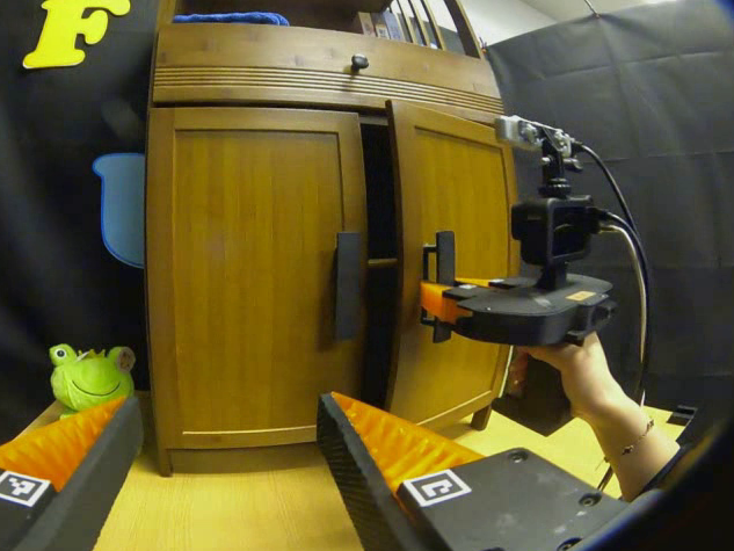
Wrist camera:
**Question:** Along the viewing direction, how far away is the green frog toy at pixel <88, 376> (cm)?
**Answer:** approx. 43.8 cm

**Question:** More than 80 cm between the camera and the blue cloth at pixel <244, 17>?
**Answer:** no

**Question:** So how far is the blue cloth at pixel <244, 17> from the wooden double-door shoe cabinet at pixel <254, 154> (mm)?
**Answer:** approx. 292 mm

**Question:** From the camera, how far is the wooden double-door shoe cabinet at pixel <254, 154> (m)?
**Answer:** approx. 0.418 m

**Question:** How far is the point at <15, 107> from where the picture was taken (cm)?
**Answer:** approx. 50.2 cm

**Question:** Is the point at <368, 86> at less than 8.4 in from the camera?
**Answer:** no

